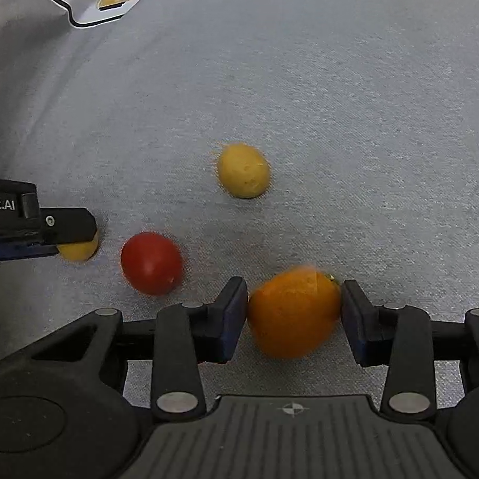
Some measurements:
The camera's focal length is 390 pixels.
### Which side edge of the image, left or right, would the red tomato seen at (x=150, y=257) reach if pushed sideways along the longest route out? Return JSON.
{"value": "right"}

### Picture this frame reflected across its vertical center line. On which side of the red tomato seen at (x=150, y=257), left or right, does the small yellow fruit seen at (x=243, y=169) land? Return JSON.
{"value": "left"}

### Pulled directly away from the camera, would the small yellow fruit seen at (x=243, y=169) lead the way ahead of the orange fruit seen at (x=293, y=312)? Return JSON.
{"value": "yes"}

### Should the photographer's focus distance for the orange fruit seen at (x=293, y=312) be set nearer or farther compared with that for the small yellow fruit seen at (x=243, y=169)? Return JSON.
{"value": "nearer"}

